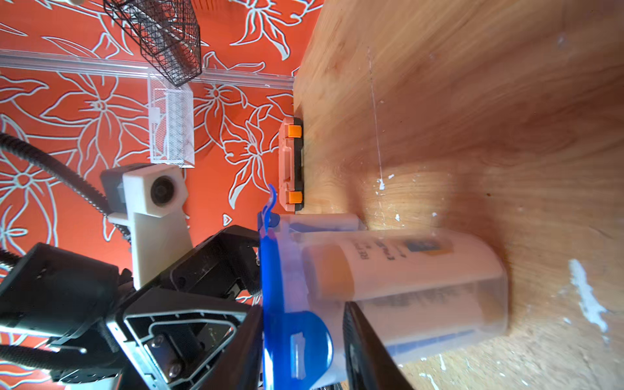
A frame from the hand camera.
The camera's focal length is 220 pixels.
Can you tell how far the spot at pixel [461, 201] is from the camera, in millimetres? ~163 millimetres
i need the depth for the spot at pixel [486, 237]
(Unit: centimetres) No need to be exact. ~15 centimetres
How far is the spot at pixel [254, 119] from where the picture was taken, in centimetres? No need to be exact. ~83 centimetres
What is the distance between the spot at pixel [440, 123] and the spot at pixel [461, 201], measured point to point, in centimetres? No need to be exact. ~6 centimetres
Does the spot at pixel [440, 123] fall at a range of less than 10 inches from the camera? yes
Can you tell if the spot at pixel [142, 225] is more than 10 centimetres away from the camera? yes
